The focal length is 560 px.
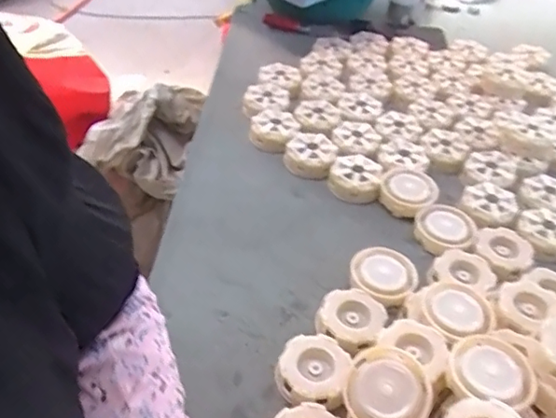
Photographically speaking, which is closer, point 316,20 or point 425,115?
point 425,115

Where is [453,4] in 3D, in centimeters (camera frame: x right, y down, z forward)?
(33.2, -38.6, 105.7)

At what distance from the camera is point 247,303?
0.52 metres

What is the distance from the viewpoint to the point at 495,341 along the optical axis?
0.44 metres

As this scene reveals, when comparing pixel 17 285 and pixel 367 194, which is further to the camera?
pixel 367 194

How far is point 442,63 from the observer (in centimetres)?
84.9

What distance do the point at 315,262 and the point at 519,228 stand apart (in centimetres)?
22.4

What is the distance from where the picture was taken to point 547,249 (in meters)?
0.59

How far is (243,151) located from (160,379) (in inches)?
14.94

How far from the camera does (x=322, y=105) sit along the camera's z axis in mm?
732

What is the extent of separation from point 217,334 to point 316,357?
0.297 feet

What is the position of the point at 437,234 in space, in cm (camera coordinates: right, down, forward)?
(16.6, 2.7, 58.3)

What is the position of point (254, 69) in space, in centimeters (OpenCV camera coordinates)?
(-3.4, -20.1, 80.6)

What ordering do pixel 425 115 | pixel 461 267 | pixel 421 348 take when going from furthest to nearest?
pixel 425 115
pixel 461 267
pixel 421 348

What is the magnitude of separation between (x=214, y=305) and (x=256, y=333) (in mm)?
48

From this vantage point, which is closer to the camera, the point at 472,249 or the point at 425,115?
the point at 472,249

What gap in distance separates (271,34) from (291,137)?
32.4 cm

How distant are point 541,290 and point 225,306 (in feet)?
0.95

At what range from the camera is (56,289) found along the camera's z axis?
303 millimetres

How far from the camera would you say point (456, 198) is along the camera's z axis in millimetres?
641

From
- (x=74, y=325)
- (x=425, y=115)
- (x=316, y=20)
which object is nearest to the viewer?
(x=74, y=325)

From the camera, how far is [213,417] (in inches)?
17.28

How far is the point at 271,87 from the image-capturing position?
75.4 centimetres
